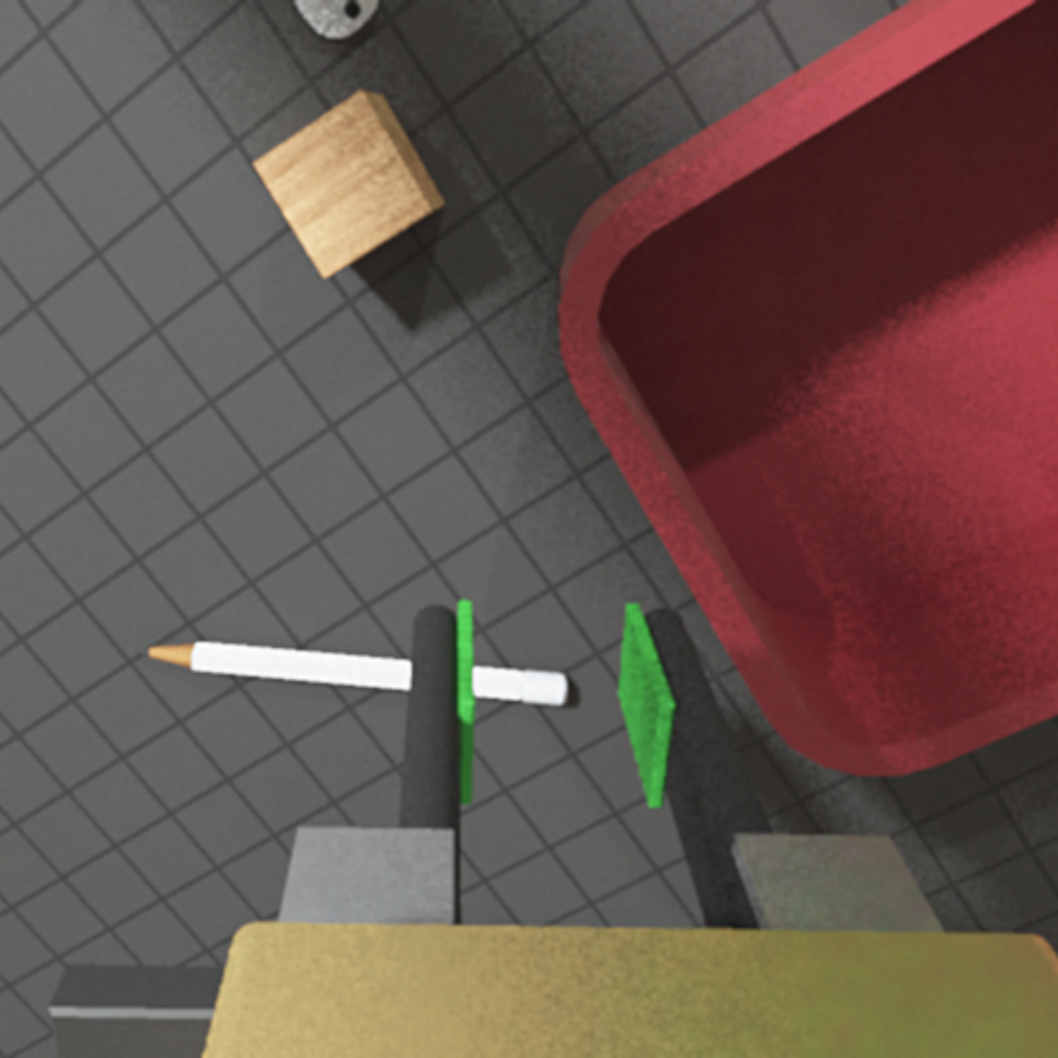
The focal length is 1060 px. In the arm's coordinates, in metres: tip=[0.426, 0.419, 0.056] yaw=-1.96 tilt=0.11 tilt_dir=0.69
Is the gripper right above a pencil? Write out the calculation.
Pencil: at (353, 671)
Going straight down, the gripper lands at: (552, 475)
Gap right in the picture ≈ -0.052 m
Gap up in the picture ≈ -0.056 m
Picture right, in the arm's axes = (cos(yaw), sin(yaw)) = (cos(-1.96), sin(-1.96)) = (-0.379, -0.925)
Picture up, in the arm's axes = (-sin(yaw), cos(yaw)) = (0.925, -0.379)
Move = gap right × picture right + gap up × picture up = -0.052 × (-0.379, -0.925) + (-0.056) × (0.925, -0.379) = (-0.032, 0.069) m
Goal = tip + move = (0.426, 0.419) + (-0.032, 0.069) = (0.394, 0.488) m
Length of the move = √((-0.032)² + 0.069²) = 0.076 m
Lined up (within 0.02 m)? 0.076 ≥ 0.02, so no
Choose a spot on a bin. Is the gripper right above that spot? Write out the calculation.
Bin: at (898, 375)
Going straight down, the gripper lands at: (552, 475)
Gap right in the picture ≈ 0.081 m
Gap up in the picture ≈ 0.029 m
Picture right, in the arm's axes = (cos(yaw), sin(yaw)) = (cos(-1.96), sin(-1.96)) = (-0.379, -0.925)
Picture up, in the arm's axes = (-sin(yaw), cos(yaw)) = (0.925, -0.379)
Move = gap right × picture right + gap up × picture up = 0.081 × (-0.379, -0.925) + 0.029 × (0.925, -0.379) = (-0.004, -0.086) m
Goal = tip + move = (0.426, 0.419) + (-0.004, -0.086) = (0.422, 0.333) m
Length of the move = √((-0.004)² + (-0.086)²) = 0.086 m
Lined up (within 0.02 m)? 0.086 ≥ 0.02, so no
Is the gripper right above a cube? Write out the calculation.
Cube: at (349, 181)
Going straight down, the gripper lands at: (552, 475)
Gap right in the picture ≈ -0.047 m
Gap up in the picture ≈ 0.072 m
Picture right, in the arm's axes = (cos(yaw), sin(yaw)) = (cos(-1.96), sin(-1.96)) = (-0.379, -0.925)
Picture up, in the arm's axes = (-sin(yaw), cos(yaw)) = (0.925, -0.379)
Move = gap right × picture right + gap up × picture up = -0.047 × (-0.379, -0.925) + 0.072 × (0.925, -0.379) = (0.084, 0.016) m
Goal = tip + move = (0.426, 0.419) + (0.084, 0.016) = (0.510, 0.435) m
Length of the move = √(0.084² + 0.016²) = 0.086 m
Lined up (within 0.02 m)? 0.086 ≥ 0.02, so no
